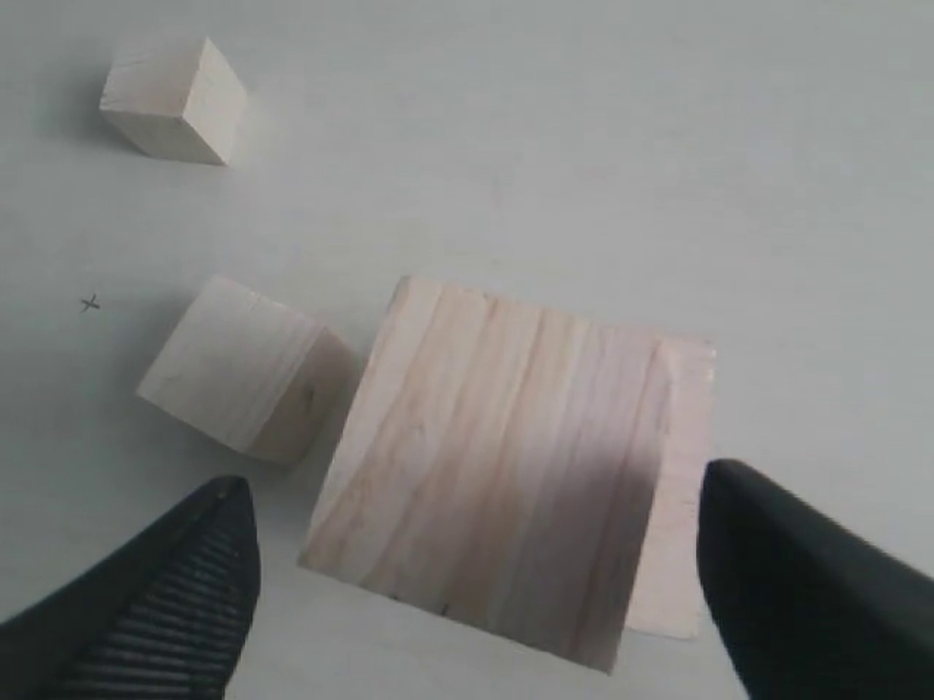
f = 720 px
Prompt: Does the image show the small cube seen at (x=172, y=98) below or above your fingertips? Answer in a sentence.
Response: In the image, the small cube seen at (x=172, y=98) is above the fingertips.

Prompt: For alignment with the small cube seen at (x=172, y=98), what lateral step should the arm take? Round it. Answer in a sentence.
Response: To line the gripper up with the small cube seen at (x=172, y=98), it needs to move 12 centimetres to the left.

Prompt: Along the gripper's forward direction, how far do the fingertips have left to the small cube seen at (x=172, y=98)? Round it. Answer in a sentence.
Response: Along the tool axis, the small cube seen at (x=172, y=98) sits beyond the tool tip by 21 centimetres.

